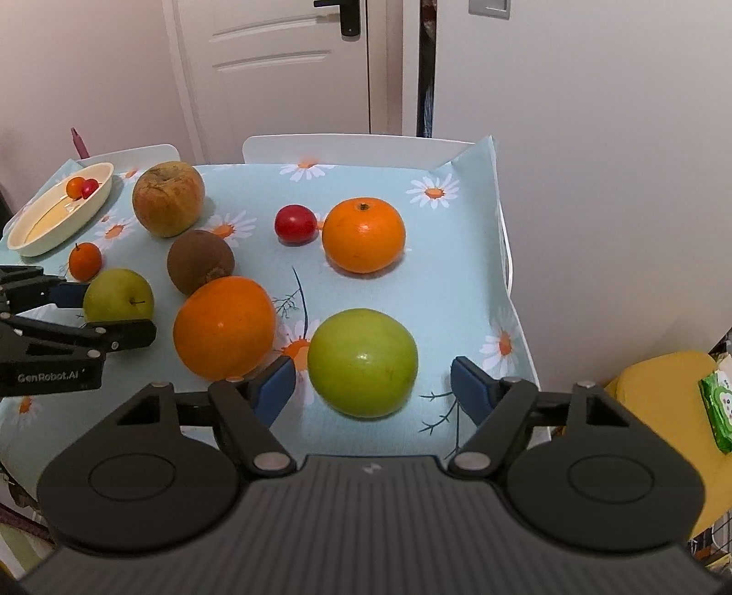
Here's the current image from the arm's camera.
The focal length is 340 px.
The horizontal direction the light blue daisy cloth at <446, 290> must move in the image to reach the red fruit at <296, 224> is left.
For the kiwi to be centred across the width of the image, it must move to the right.
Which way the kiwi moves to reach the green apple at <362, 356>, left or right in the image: right.
